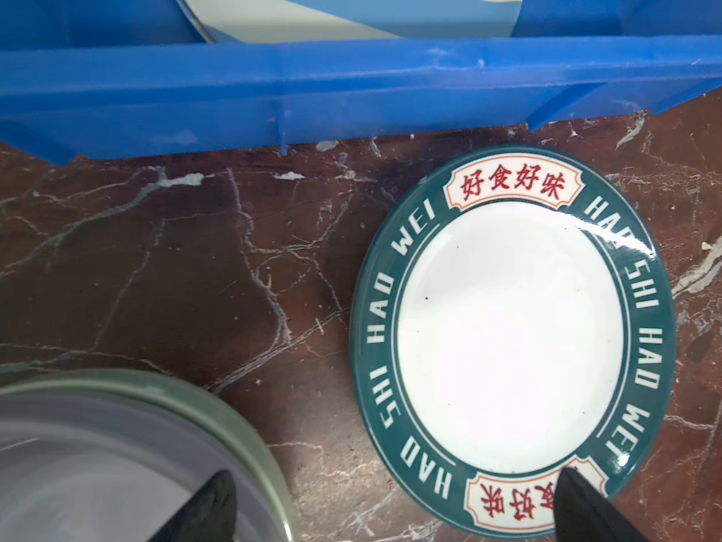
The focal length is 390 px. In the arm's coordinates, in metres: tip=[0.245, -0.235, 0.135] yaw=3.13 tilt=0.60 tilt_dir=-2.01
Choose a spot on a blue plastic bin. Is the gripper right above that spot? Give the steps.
Blue plastic bin: at (22, 31)
Where the gripper would land: (329, 380)
Error right in the picture ≈ -0.128 m
Error up in the picture ≈ 0.143 m
Picture right, in the arm's axes = (cos(yaw), sin(yaw)) = (cos(3.13), sin(3.13)) = (-1.000, 0.012)
Picture up, in the arm's axes = (-sin(yaw), cos(yaw)) = (-0.012, -1.000)
Move = error right × picture right + error up × picture up = -0.128 × (-1.000, 0.012) + 0.143 × (-0.012, -1.000) = (0.126, -0.145) m
Goal = tip + move = (0.245, -0.235) + (0.126, -0.145) = (0.371, -0.380) m
Length of the move = √(0.126² + (-0.145)²) = 0.192 m
Lined up (within 0.02 m)? 0.192 ≥ 0.02, so no
